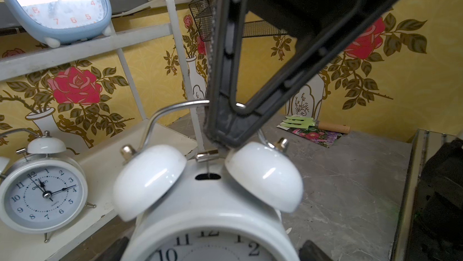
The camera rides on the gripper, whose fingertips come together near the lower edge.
(1) How far would the fingers have to move in a straight line to touch the round white twin-bell alarm clock at x=209, y=260?
A) 0.014 metres
B) 0.053 metres
C) 0.027 metres
D) 0.007 metres
Solution: C
